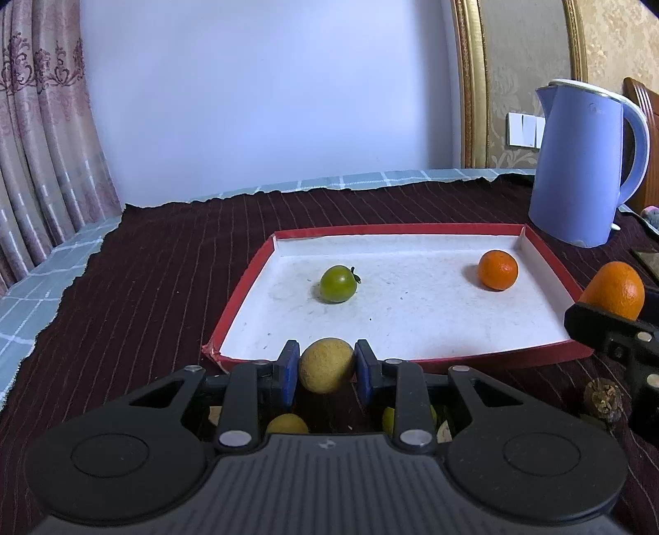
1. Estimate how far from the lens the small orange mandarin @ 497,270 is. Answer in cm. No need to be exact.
The distance between the lens and the small orange mandarin @ 497,270 is 26 cm.
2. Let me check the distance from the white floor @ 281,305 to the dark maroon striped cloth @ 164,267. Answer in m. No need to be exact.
Taking depth into account, the white floor @ 281,305 and the dark maroon striped cloth @ 164,267 are 0.21 m apart.
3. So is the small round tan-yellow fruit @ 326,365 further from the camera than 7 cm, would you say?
Yes
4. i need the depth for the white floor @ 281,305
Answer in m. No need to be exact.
The white floor @ 281,305 lies at roughly 0.30 m from the camera.
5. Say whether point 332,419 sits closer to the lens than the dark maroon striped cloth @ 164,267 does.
Yes
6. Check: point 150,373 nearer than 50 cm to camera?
Yes
